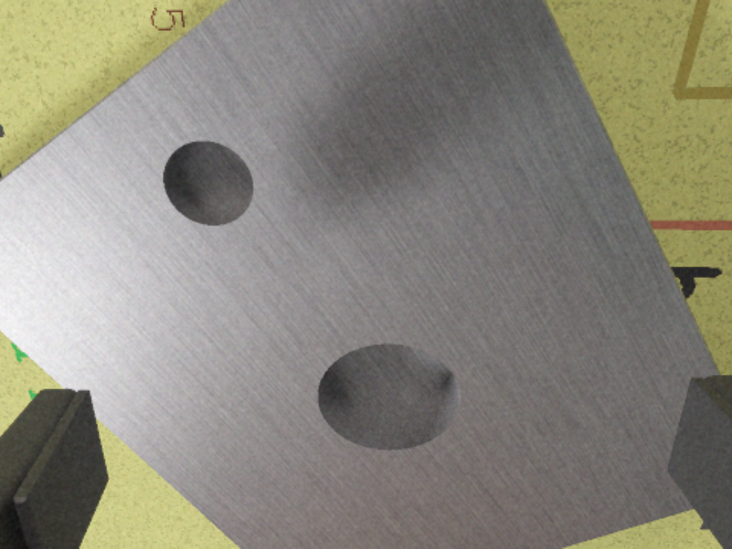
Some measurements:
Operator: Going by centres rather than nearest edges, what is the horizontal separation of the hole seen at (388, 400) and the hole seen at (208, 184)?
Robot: 6.9 cm
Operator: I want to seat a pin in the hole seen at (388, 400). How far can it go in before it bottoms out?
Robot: 1.6 cm
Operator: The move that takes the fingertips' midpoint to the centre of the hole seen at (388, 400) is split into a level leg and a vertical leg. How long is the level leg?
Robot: 2.3 cm
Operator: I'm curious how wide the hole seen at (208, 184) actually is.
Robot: 1.9 cm
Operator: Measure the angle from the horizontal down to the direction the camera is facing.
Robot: 58 deg
